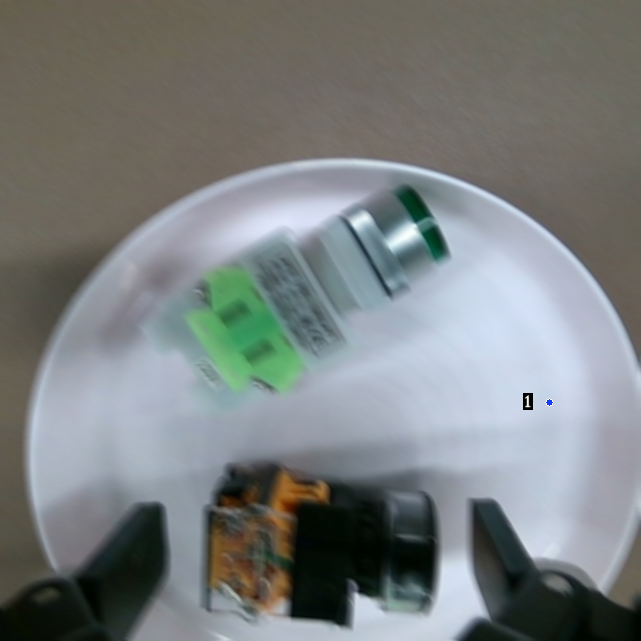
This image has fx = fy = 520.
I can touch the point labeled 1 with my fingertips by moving 8 centimetres to the right, 3 centimetres up and 1 centimetre forward.
